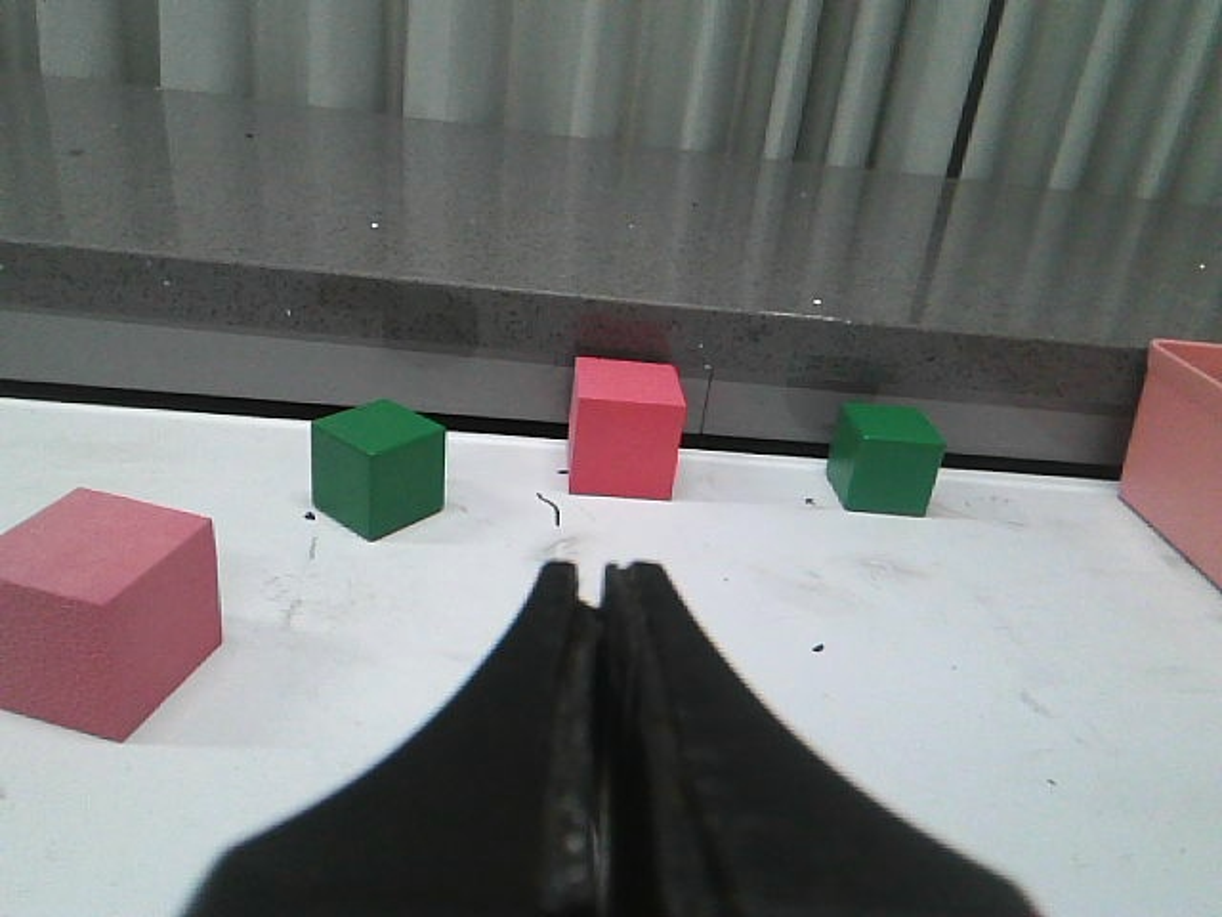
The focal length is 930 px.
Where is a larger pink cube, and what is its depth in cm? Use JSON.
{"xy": [98, 604], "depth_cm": 30.6}
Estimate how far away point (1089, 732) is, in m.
0.393
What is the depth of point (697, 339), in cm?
56.2
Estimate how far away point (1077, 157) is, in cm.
117.0
